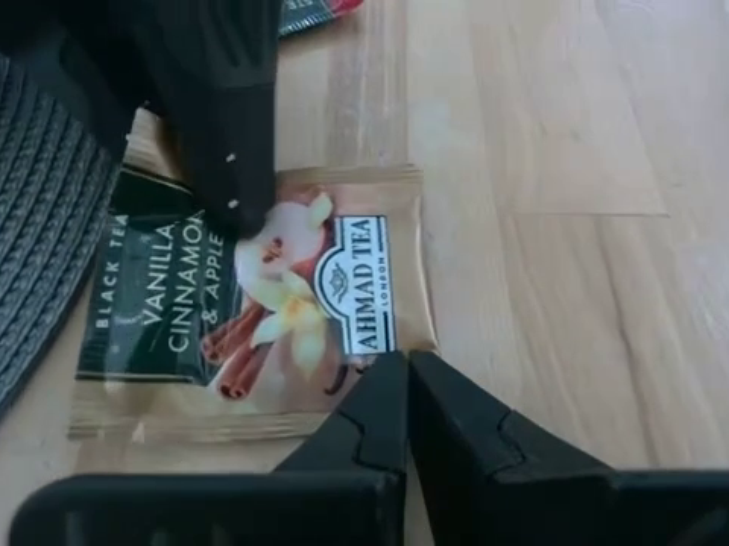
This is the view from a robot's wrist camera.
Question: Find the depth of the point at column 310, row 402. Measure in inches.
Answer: 4.1 in

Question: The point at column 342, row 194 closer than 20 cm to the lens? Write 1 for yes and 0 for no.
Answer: 1

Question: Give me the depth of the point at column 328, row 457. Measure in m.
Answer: 0.062 m

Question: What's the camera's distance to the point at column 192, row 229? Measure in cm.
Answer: 11.2 cm

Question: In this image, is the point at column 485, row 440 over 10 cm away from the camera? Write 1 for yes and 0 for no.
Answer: 0

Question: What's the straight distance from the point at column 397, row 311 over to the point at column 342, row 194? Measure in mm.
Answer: 32 mm

